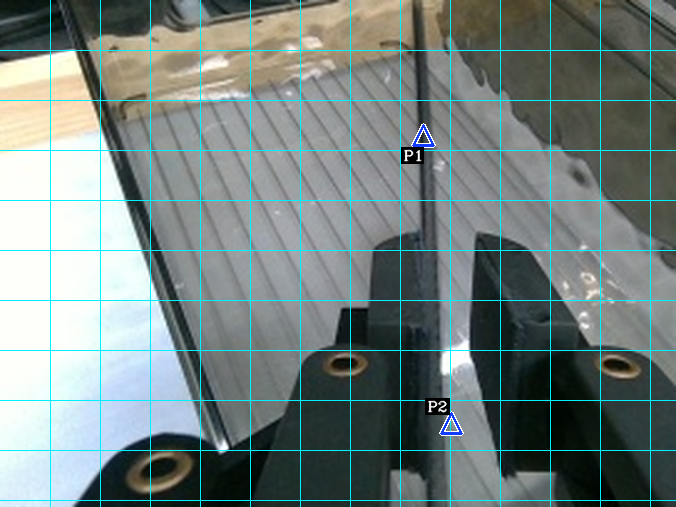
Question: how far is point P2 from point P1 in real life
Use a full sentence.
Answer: From point P1 to point P2 it is 133 millimetres.

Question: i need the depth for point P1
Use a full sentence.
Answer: Point P1 sits 246 millimetres from the camera.

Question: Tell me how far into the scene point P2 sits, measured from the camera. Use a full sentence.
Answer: Point P2 sits 171 millimetres from the camera.

